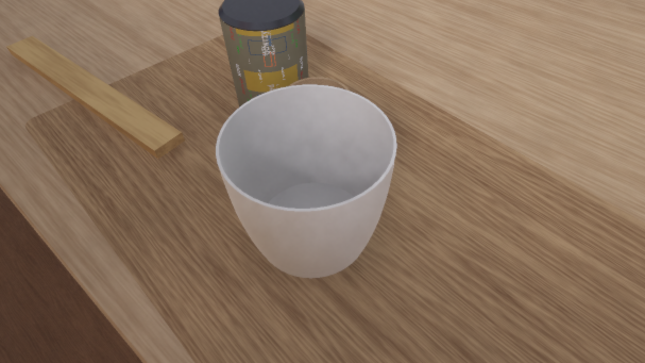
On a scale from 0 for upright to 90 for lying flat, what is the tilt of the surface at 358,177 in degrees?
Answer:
10
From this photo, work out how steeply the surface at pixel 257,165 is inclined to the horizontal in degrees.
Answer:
83
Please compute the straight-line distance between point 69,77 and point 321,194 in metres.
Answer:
0.320
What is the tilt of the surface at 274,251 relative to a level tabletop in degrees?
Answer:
82
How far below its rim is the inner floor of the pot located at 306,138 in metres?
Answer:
0.094
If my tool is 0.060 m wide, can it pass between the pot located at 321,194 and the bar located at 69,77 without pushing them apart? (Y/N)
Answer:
Y.
